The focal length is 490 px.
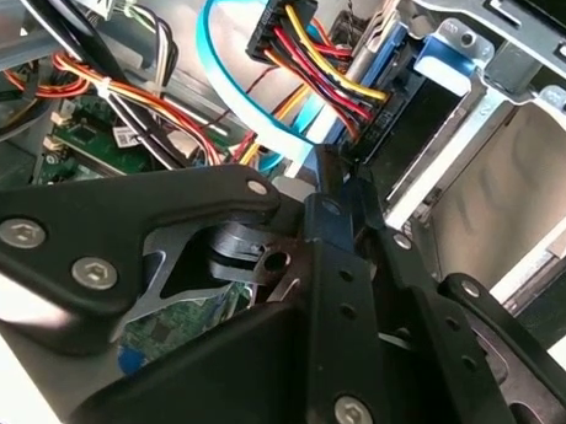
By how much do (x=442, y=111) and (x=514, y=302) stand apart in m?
0.067

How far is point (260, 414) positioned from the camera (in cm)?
6.8

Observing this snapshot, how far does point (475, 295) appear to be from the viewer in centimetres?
11.6

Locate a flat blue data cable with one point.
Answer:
[234, 79]

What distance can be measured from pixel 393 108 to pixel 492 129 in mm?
170

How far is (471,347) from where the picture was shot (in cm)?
9.0

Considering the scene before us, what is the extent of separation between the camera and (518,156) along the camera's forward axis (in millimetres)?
241

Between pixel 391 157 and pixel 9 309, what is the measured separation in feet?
0.395

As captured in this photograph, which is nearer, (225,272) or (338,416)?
(338,416)

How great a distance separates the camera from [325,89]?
0.514 ft

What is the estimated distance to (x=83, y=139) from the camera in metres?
0.303

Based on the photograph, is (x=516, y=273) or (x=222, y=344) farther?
(x=516, y=273)

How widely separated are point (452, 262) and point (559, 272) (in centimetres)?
11.3

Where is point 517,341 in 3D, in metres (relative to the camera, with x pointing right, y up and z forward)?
(0.052, -0.029, 0.105)

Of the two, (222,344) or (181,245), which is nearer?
(222,344)

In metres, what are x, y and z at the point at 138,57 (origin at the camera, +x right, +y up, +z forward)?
(-0.092, 0.099, 0.313)

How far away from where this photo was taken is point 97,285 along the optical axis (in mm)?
72

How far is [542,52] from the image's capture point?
0.121 m
